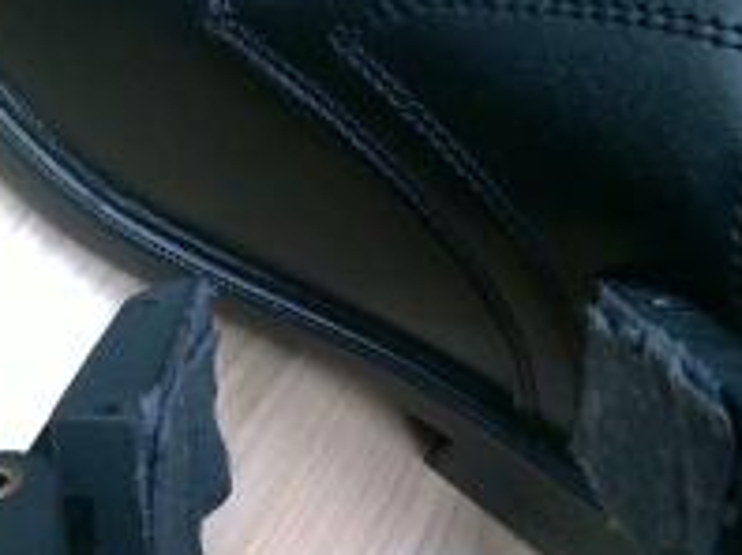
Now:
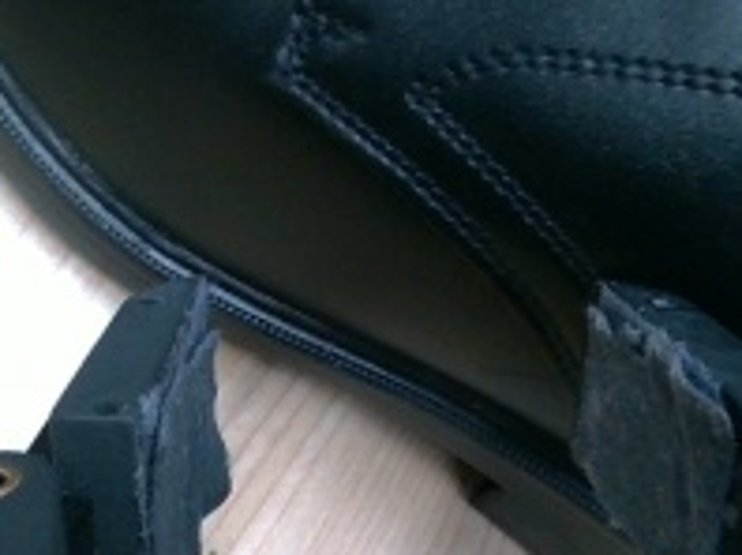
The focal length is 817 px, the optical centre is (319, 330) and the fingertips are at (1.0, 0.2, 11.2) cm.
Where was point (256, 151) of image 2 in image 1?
[200, 100]
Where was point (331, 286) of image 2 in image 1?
[280, 237]
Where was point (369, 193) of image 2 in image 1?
[300, 136]
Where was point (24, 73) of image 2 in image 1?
out of view
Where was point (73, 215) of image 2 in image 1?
[29, 173]
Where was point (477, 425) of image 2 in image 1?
[426, 375]
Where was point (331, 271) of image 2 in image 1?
[279, 221]
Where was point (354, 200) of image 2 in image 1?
[294, 145]
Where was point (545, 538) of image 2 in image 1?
[499, 495]
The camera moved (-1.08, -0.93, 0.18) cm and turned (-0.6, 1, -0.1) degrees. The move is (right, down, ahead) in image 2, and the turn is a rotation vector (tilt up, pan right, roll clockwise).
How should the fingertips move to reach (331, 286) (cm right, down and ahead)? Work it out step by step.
Same point in image 1: (280, 237)
Lens distortion: small
Corrected for the turn = (280, 237) rotated by (0.6, -1, 0.1) degrees = (266, 228)
Disparity in x = 266 - 331 = -65 px
Pixels from centre = 266 - 319 = -53 px
Depth = (focal length * move right - pixels from centre * move ahead) / disparity = (817 * (-1.08) - (-53) * 0.18) / (-65) = (-882.36 - (-9.54)) / (-65) = -872.82 / (-65) = 13.4 cm
Right of the camera = (x - centre x) * depth / focal length = (331 - 319) * 13.4 / 817 = 0.2 cm
Down from the camera = (y - centre y) * depth / focal length = (286 - 330) * 13.4 / 817 = -0.7 cm
Offset = (right, down, depth) - fingertips = (0.2, -0.7, 13.4) - (1.0, 0.2, 11.2) = (-0.8, -0.9, 2.2) cm
Between the fingers? no
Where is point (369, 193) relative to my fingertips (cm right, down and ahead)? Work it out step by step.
Same point in image 1: (300, 136)
Lens distortion: small
Corrected for the turn = (300, 136) rotated by (0.6, -1, 0.1) degrees = (286, 127)
Disparity in x = 286 - 369 = -83 px
Pixels from centre = 286 - 319 = -33 px
Depth = (focal length * move right - pixels from centre * move ahead) / disparity = (817 * (-1.08) - (-33) * 0.18) / (-83) = (-882.36 - (-5.94)) / (-83) = -876.42 / (-83) = 10.6 cm
Right of the camera = (x - centre x) * depth / focal length = (369 - 319) * 10.6 / 817 = 0.6 cm
Down from the camera = (y - centre y) * depth / focal length = (193 - 330) * 10.6 / 817 = -1.8 cm
Offset = (right, down, depth) - fingertips = (0.6, -1.8, 10.6) - (1.0, 0.2, 11.2) = (-0.4, -2.0, -0.6) cm
Between the fingers? no
